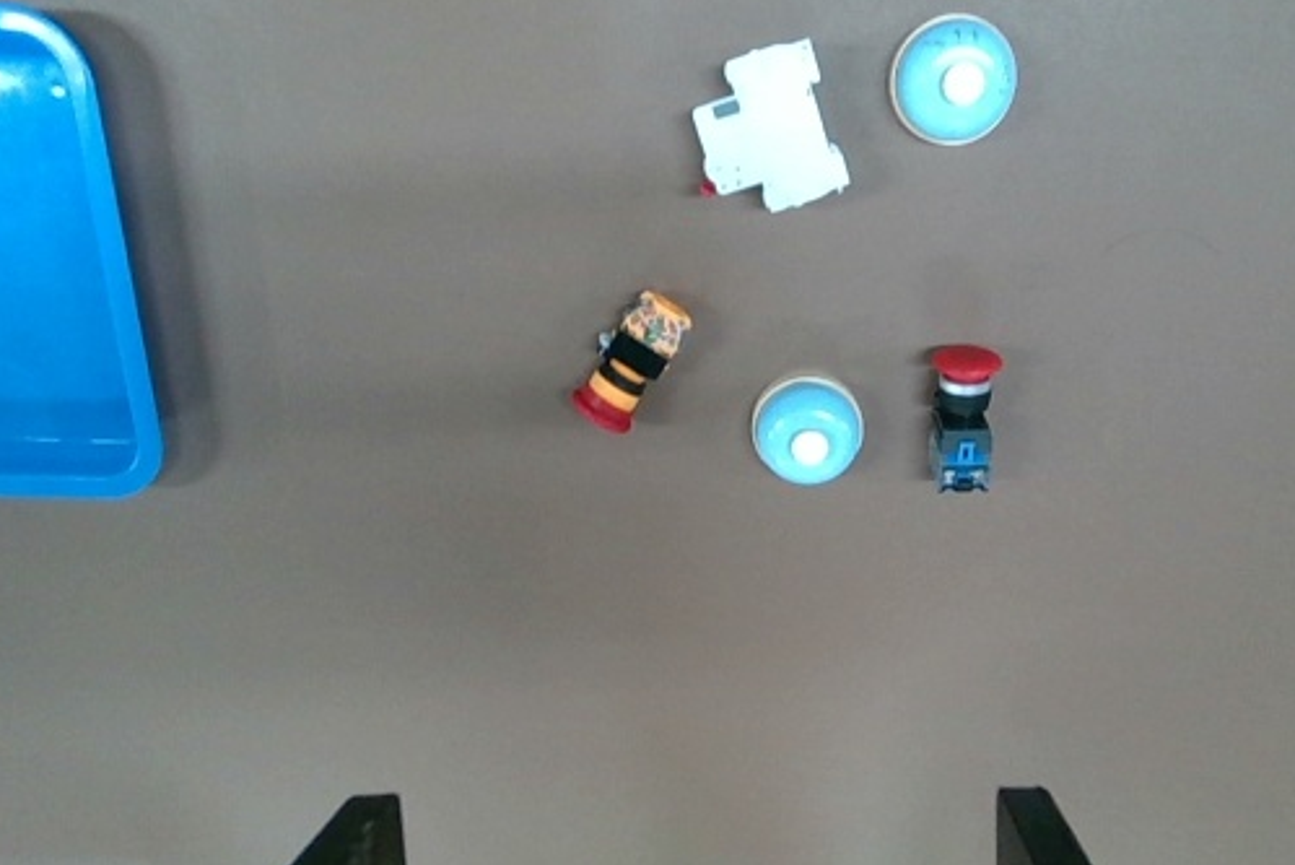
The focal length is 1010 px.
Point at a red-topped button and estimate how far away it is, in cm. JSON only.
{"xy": [964, 362], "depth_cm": 54.9}
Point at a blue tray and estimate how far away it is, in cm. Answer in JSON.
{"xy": [42, 393], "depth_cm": 58.5}
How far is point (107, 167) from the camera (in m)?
0.512
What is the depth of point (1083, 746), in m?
0.667
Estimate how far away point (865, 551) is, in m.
0.619
